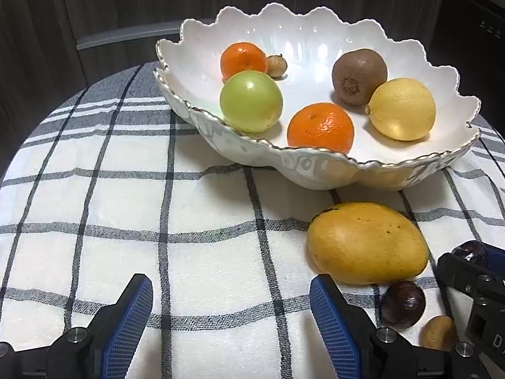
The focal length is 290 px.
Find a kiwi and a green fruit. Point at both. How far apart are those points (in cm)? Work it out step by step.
Kiwi: at (358, 72), depth ≈ 21.6 cm
Green fruit: at (251, 102), depth ≈ 19.6 cm
Gap in the image plane ≈ 10.5 cm
Depth gap = 21.6 − 19.6 = 2.0 cm
Straight-line distance = √(gap in the image plane² + depth gap²) = √(10.5² + 2.0²) = 10.7 cm
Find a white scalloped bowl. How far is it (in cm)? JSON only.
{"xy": [311, 41], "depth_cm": 29.7}
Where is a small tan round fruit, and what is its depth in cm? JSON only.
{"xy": [439, 333], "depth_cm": 11.5}
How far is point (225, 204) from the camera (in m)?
0.193
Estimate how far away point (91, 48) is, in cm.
63.4
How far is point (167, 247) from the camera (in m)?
0.172
